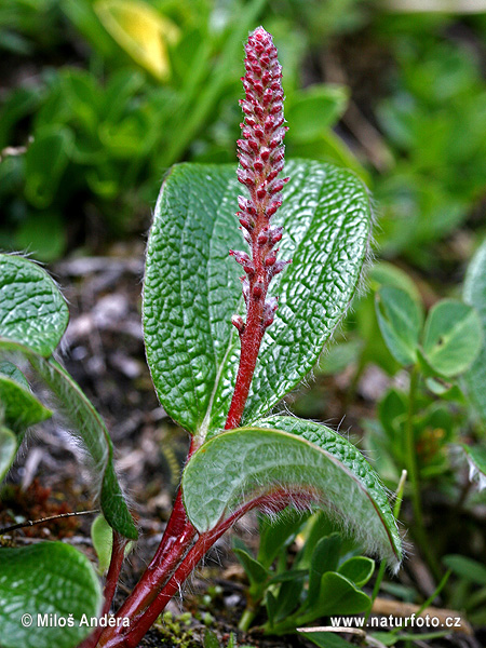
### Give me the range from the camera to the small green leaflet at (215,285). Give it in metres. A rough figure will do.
0.13 m

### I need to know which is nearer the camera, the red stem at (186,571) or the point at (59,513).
the red stem at (186,571)

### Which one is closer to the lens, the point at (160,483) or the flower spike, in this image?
the flower spike

